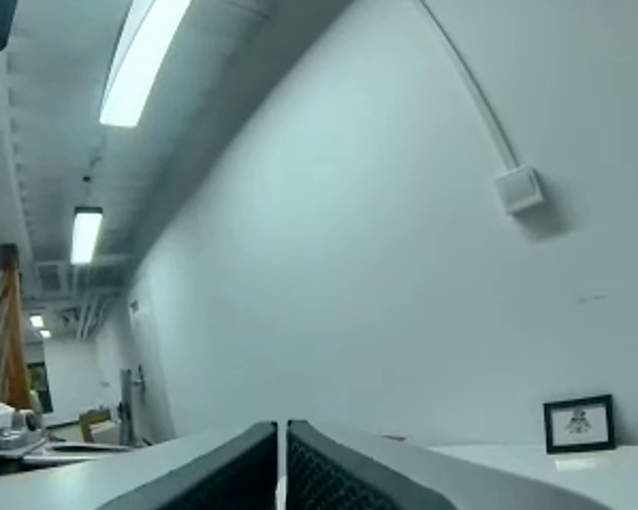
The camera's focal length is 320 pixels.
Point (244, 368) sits 1576 millimetres from the camera.
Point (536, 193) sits 633 millimetres from the camera.
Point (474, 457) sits 691 millimetres from the camera.
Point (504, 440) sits 703 millimetres from the camera.
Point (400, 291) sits 935 millimetres from the camera.
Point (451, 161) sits 810 millimetres from the camera.
